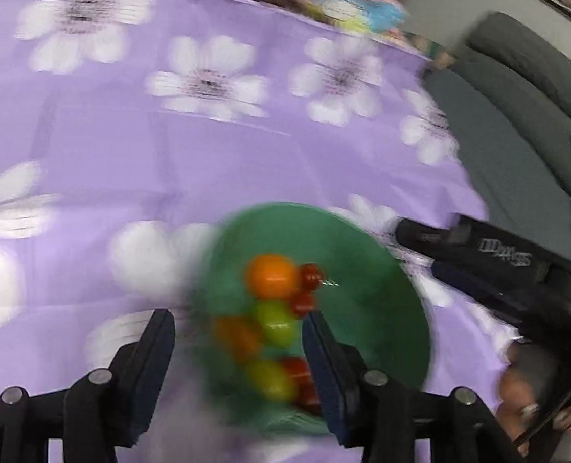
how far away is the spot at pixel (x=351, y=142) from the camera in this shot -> approximately 26 inches
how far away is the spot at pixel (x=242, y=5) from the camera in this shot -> approximately 19 inches
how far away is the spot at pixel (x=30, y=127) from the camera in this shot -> approximately 11 inches
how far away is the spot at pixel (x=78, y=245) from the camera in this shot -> approximately 9 inches
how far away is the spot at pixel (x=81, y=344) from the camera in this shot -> approximately 7 inches
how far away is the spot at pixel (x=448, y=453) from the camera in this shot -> approximately 2 inches
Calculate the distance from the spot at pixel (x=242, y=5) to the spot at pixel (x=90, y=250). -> approximately 20 inches
